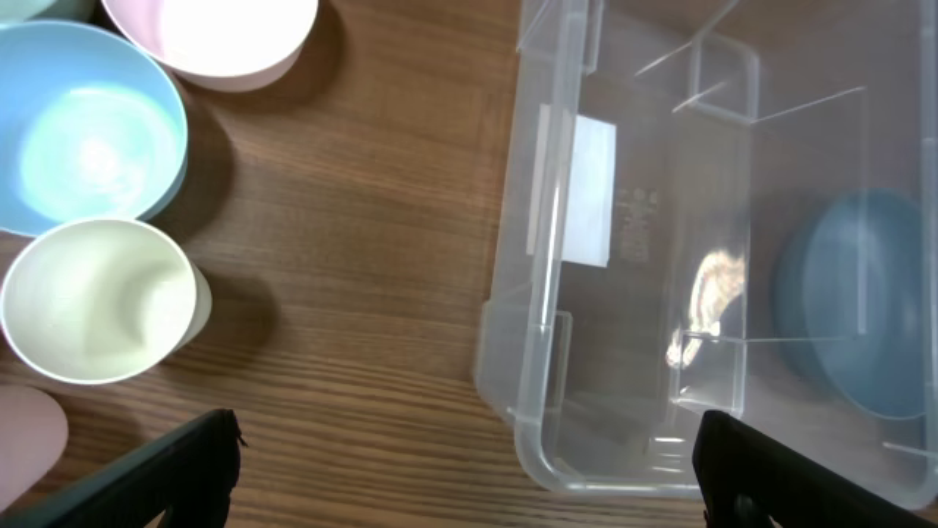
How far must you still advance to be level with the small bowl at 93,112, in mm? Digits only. 235
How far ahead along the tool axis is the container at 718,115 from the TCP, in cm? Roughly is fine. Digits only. 38
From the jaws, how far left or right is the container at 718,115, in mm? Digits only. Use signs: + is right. 228
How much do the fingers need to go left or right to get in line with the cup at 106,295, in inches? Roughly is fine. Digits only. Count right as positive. -8
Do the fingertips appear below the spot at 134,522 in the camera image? Nope
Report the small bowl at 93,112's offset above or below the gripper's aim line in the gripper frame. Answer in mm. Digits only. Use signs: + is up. 29
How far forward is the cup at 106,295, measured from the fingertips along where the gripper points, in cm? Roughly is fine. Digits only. 17
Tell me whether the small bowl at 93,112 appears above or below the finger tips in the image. Above
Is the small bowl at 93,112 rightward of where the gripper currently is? Nope
